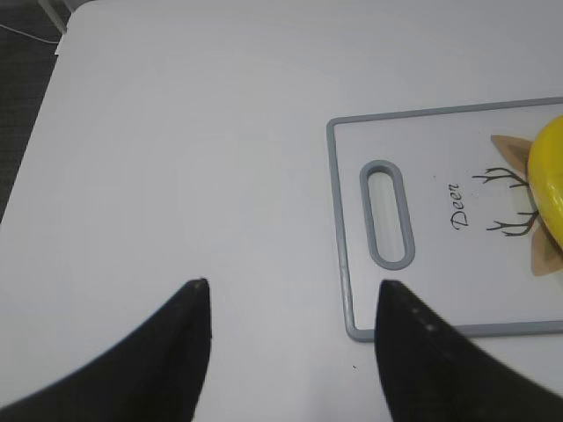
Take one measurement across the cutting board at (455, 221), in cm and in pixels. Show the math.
Actual size ≈ 17.7 cm
Endpoints: (336, 229), (535, 216)
Size in pixels = √((535 - 336)² + (229 - 216)²) = 199 px
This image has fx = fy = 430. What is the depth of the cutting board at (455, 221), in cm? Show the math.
Distance from the camera = focal length × actual size / size in pixels = 430 × 17.7 / 199 = 38.2 cm
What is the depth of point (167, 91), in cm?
51.2
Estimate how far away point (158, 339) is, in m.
0.086
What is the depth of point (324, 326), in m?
0.374
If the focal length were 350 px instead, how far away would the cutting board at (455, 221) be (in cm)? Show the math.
Distance from the camera = focal length × actual size / size in pixels = 350 × 17.7 / 199 = 31.1 cm
